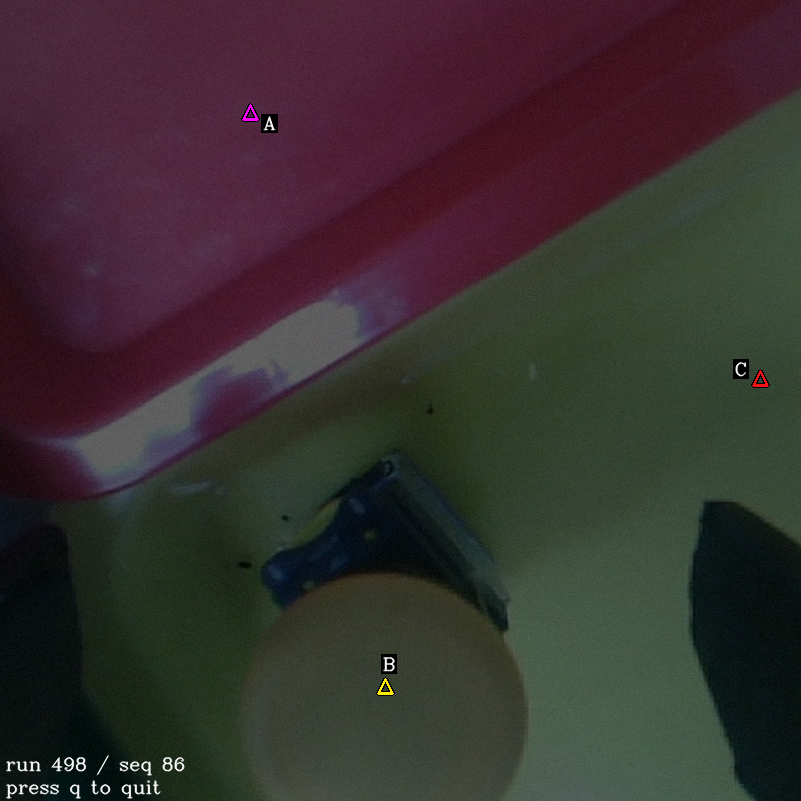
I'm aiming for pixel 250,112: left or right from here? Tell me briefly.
Left.
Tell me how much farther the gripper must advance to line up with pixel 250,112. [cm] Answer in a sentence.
I'd say 9.0 centimetres.
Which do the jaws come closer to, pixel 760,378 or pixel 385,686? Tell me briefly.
pixel 385,686
